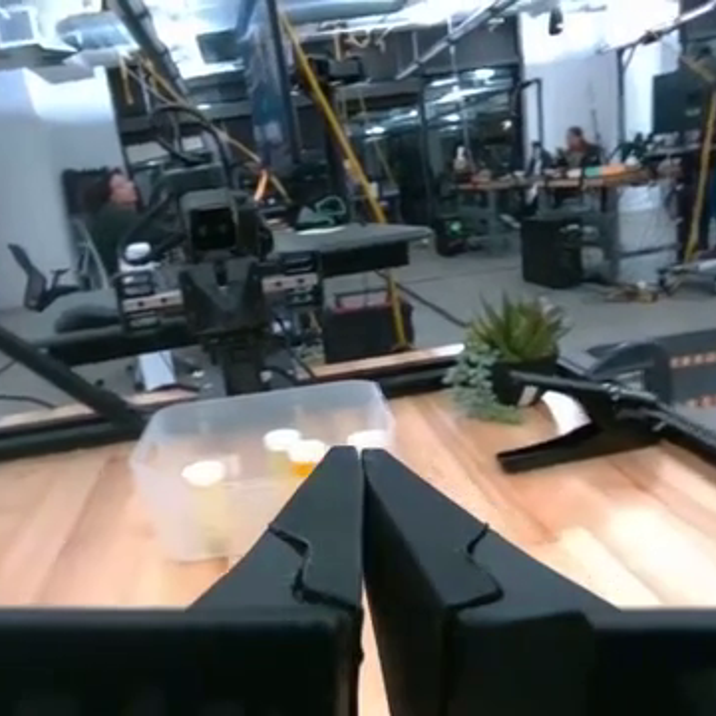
[request] If the gripper moves 70cm in the direction it points, is it still short of the white cap located at (203, 474), or not? True or false?
[reply] false
[request] Determine the left-right offset of the white cap located at (203, 474) from the fingertips. In centimeters, please. Just the number. Positive means right.
[reply] -8
[request] In the image, to point at the white cap located at (203, 474), up or down for the end effector?
[reply] down
